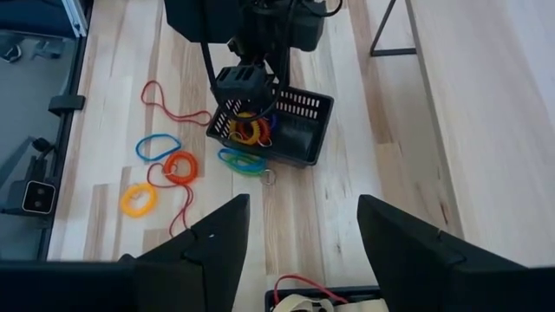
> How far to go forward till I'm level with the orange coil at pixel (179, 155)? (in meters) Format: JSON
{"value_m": 0.318}
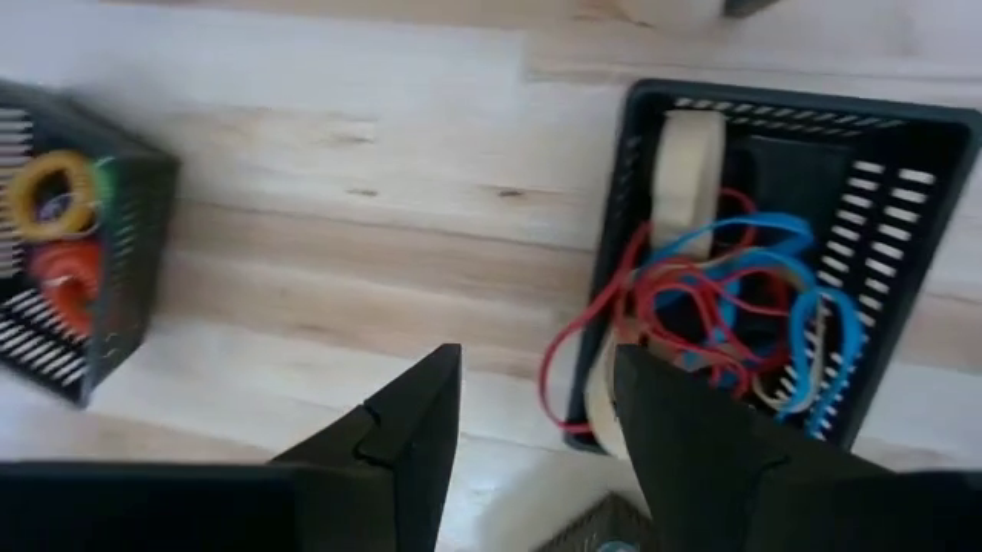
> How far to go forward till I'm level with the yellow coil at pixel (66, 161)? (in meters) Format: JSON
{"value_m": 0.179}
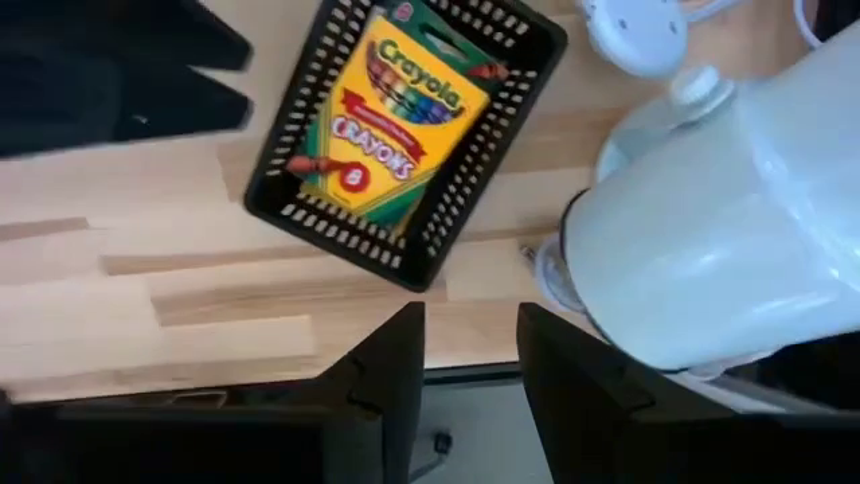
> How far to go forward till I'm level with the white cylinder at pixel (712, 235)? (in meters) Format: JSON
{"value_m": 0.052}
